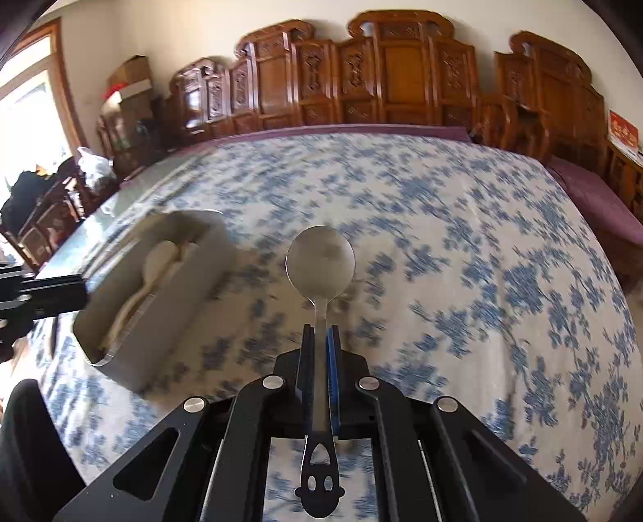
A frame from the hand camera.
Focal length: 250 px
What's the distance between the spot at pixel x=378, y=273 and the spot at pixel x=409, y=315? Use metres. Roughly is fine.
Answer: about 0.05 m
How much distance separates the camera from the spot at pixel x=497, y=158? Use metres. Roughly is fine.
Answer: about 0.42 m
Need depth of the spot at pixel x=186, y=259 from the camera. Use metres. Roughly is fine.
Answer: about 0.21 m
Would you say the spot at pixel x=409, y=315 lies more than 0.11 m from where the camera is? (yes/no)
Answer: yes
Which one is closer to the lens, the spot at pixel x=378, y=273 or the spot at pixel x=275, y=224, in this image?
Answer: the spot at pixel x=378, y=273
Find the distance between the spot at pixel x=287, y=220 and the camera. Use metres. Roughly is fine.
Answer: about 0.32 m
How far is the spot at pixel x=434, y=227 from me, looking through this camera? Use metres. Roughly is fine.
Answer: about 0.27 m
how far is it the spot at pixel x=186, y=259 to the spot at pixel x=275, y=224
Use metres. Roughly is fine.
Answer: about 0.14 m
